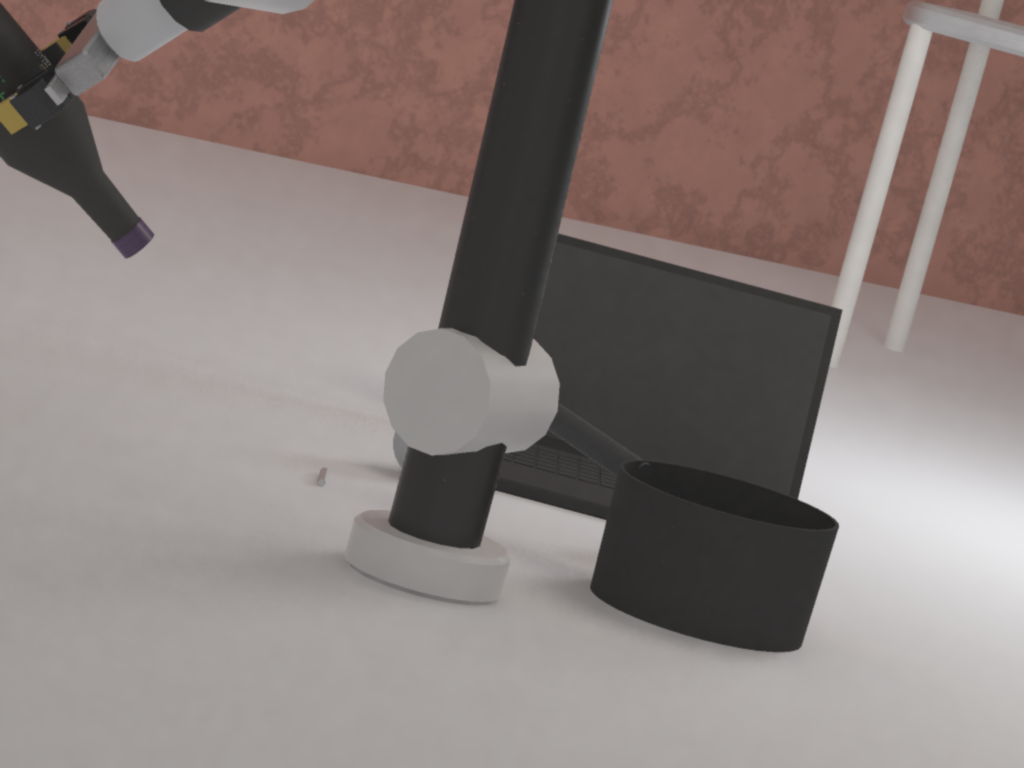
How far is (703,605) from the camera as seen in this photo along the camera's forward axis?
2542mm

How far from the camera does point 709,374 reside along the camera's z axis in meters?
3.151

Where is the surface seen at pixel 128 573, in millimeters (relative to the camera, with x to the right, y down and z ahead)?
(-250, 123, 2277)

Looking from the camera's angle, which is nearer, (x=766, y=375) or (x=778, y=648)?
(x=778, y=648)

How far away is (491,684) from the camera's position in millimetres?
2242

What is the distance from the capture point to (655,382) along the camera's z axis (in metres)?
3.145

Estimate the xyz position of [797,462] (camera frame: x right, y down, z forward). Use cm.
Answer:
(25.6, 7.0, 313.6)

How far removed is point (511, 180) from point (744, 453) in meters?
0.770

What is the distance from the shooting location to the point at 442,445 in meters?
2.429

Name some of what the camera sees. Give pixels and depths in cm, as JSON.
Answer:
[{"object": "bottle", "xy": [63, 147], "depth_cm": 266.6}]

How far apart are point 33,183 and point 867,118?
1.793m

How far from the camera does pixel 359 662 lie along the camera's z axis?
2207mm

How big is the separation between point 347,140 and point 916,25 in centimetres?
109.7

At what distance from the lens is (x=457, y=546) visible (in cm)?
246.0

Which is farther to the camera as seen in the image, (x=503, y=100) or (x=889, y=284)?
(x=889, y=284)

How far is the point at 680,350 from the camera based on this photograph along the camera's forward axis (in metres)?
3.155

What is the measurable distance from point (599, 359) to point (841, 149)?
2.356m
